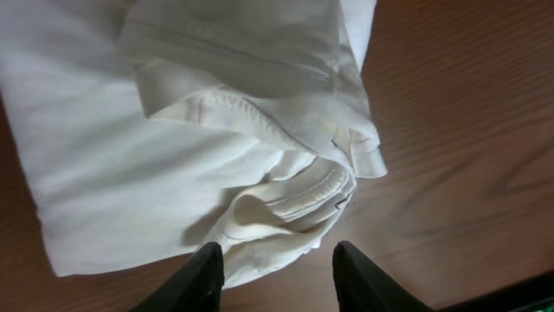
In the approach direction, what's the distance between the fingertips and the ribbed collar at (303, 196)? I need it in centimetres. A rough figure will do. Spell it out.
six centimetres
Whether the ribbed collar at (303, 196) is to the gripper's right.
yes
